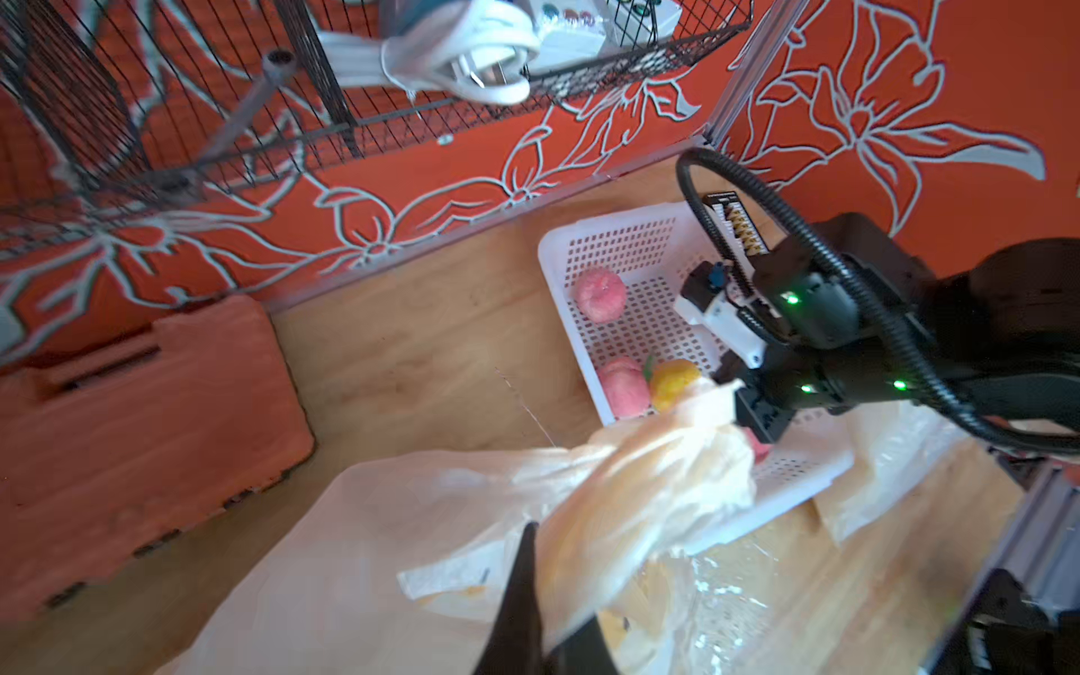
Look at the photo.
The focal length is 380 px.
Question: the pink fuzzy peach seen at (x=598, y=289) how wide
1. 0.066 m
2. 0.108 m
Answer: 1.

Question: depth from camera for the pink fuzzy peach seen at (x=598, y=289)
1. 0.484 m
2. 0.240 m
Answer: 1.

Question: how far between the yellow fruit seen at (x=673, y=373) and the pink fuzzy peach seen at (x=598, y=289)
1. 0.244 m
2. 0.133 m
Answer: 2.

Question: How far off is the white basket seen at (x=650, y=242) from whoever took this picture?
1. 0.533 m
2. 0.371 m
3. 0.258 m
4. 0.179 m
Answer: 1.

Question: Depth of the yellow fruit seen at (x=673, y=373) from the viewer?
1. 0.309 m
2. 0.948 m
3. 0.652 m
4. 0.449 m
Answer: 4.

